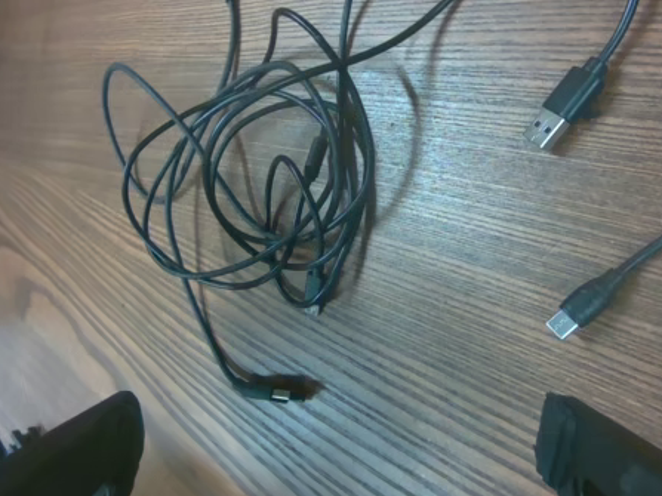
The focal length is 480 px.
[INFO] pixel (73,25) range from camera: 0.47 meters.
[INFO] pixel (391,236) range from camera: 0.22 meters.
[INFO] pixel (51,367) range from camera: 0.45 meters.
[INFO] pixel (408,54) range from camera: 0.22 meters.
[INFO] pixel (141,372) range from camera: 0.35 meters.
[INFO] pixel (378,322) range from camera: 0.22 meters.
